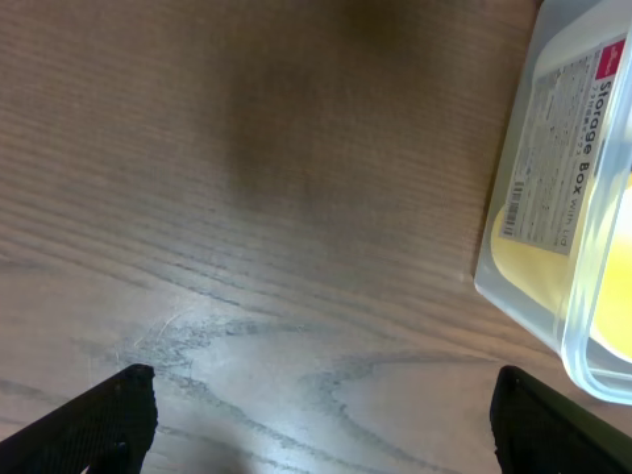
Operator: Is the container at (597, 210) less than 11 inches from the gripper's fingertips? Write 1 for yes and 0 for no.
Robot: 1
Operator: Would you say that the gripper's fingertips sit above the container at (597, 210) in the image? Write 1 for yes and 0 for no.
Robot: 0
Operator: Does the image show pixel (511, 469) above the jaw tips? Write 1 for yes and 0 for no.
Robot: 0
